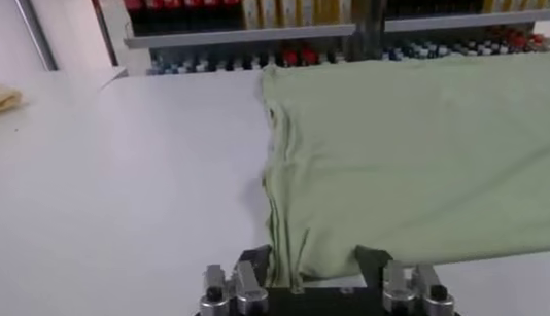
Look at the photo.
### From this vantage point, how far off is pixel (427,256)? In inches, please. Round it. Tell me briefly.
By my estimate, pixel (427,256) is 9 inches from the camera.

### I want to know how far pixel (427,256) is from pixel (224,76). In inches, please. Round it. Tell me briefly.
The straight-line distance between pixel (427,256) and pixel (224,76) is 18 inches.

### In terms of distance from the camera, does pixel (103,308) exceed pixel (224,76)?
No

### Could you estimate how far pixel (102,253) is from the camera? In inches, please. Round it. Tell me briefly.
Along the camera's viewing axis, pixel (102,253) is 10 inches out.

### Work out whether pixel (347,18) or pixel (233,91) is the more distant one. Use a full sentence.
Comparing how far pixel (347,18) and pixel (233,91) are from the camera, the farther is pixel (347,18).

